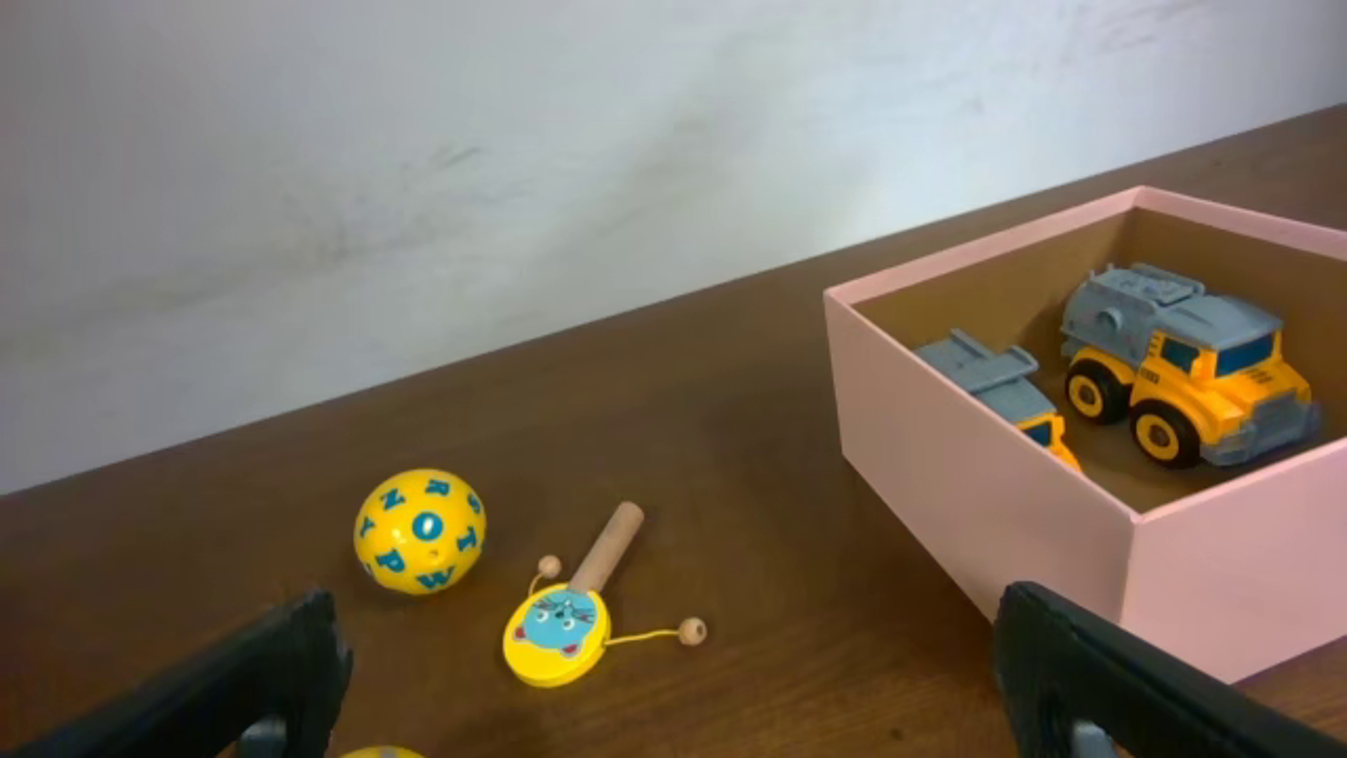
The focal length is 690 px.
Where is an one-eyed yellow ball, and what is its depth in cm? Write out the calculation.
Position in the image: (424, 514)
Edge pixels: (373, 577), (465, 485)
Size in pixels = √((465 − 373)² + (577 − 485)²) = 130 px
Actual size ≈ 6.1 cm
Depth = focal length × actual size ÷ size in pixels = 690 × 6.1 ÷ 130 = 32.4 cm
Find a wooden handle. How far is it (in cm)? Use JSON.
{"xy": [624, 525], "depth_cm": 35.6}
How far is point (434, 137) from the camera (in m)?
0.533
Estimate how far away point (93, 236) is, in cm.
51.5
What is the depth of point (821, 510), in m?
0.355
